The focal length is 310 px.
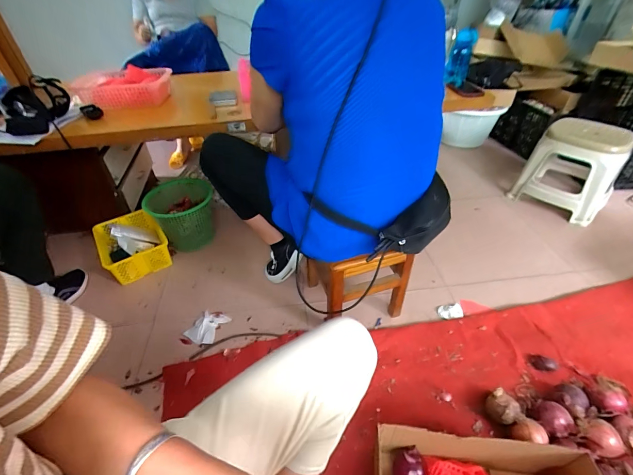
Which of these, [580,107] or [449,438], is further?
[580,107]

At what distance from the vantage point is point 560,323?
0.965 m

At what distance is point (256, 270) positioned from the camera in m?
1.201

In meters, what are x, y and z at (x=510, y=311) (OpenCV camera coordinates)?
(0.612, 0.232, 0.992)

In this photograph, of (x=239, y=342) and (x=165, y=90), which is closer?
(x=239, y=342)

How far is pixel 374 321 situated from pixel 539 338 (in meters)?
0.481

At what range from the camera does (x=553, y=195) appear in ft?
4.468

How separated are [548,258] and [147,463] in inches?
54.54

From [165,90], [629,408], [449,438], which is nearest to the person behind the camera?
[449,438]

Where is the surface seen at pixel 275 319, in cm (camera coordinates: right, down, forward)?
(-13.2, 26.7, 102.1)

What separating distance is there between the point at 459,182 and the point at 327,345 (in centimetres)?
133.8

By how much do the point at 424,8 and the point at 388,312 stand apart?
0.798m

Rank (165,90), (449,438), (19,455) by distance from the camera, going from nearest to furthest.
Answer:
(19,455) → (449,438) → (165,90)

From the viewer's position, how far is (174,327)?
3.322 ft

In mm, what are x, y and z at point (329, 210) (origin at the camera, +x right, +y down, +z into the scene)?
(27, -58, 672)

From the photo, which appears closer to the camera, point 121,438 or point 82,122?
point 121,438

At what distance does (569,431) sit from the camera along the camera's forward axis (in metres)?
0.704

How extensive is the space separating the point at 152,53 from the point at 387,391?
1.964 meters

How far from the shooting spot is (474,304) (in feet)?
3.452

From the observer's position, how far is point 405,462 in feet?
2.208

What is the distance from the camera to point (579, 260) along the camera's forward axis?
1.176 metres

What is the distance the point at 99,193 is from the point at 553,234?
1881 mm

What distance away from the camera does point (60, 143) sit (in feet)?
3.195
